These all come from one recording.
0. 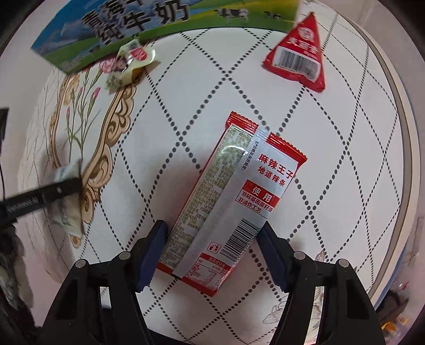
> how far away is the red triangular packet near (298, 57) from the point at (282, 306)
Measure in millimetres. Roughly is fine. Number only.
227
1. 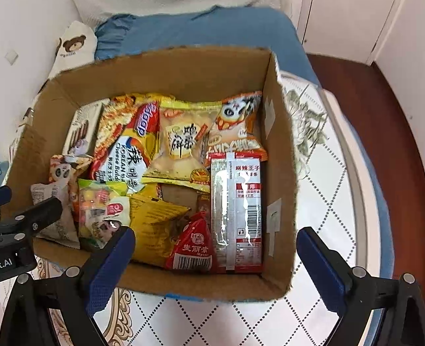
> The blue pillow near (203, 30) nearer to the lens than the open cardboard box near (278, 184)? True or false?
False.
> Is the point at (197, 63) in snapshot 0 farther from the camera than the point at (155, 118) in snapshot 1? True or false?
False.
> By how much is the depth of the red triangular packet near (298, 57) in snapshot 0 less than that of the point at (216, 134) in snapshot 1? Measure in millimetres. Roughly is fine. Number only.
157
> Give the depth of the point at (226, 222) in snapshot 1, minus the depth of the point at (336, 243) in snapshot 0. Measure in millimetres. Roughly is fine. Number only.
120
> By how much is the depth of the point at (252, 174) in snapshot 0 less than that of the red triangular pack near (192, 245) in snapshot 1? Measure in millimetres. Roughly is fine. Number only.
93
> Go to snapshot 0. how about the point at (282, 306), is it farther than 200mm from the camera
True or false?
False.
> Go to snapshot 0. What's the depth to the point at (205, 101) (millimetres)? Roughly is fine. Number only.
117
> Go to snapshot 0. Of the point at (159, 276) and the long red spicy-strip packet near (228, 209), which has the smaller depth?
long red spicy-strip packet near (228, 209)
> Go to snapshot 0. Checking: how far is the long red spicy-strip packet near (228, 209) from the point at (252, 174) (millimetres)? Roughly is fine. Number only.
24
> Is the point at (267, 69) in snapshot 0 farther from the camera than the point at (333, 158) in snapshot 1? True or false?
False.
